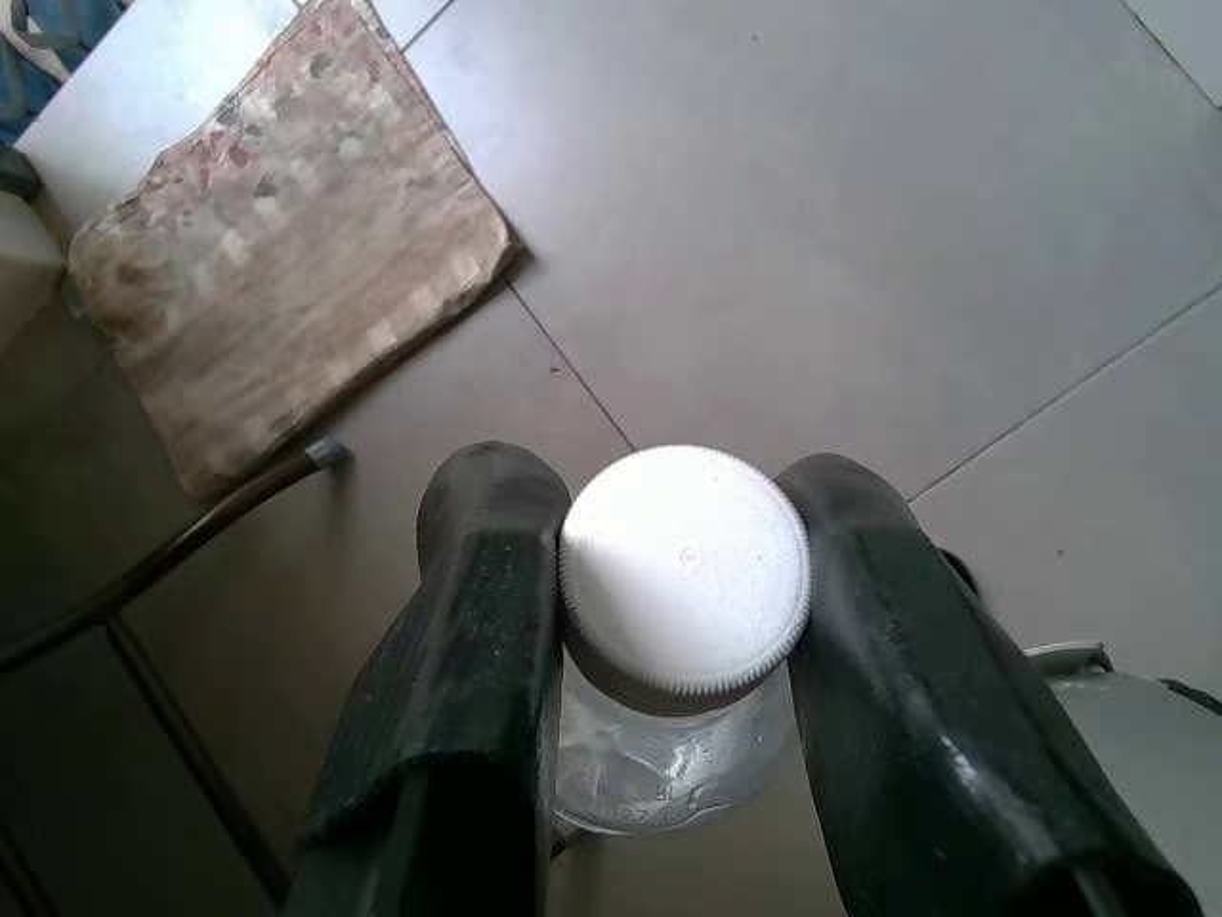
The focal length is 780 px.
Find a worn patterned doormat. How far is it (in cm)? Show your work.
Pixel: (287, 266)
Edge pixels: (191, 134), (373, 373)
Size in pixels = √((373 - 191)² + (373 - 134)²) = 300 px
Actual size ≈ 29.5 cm
Distance = focal length × actual size / size in pixels = 780 × 29.5 / 300 = 76.7 cm
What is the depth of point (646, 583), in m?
0.08
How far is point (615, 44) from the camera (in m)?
0.65
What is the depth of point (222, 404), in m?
0.76
